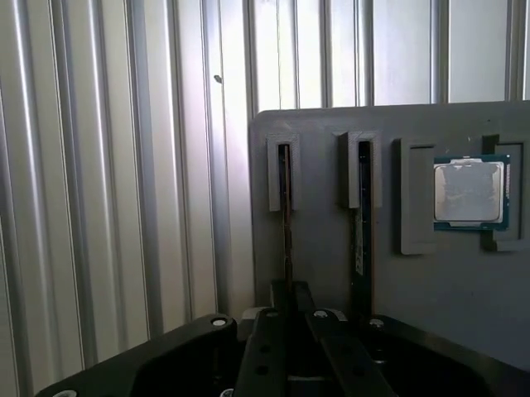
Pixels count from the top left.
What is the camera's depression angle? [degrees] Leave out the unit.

86

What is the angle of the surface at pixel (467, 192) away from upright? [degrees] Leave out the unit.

80

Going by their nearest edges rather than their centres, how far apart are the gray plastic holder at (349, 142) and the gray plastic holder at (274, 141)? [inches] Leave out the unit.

0.8

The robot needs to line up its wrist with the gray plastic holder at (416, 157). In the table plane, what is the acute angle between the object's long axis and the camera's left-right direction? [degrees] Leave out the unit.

89

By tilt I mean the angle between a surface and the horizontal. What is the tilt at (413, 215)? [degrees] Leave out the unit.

1

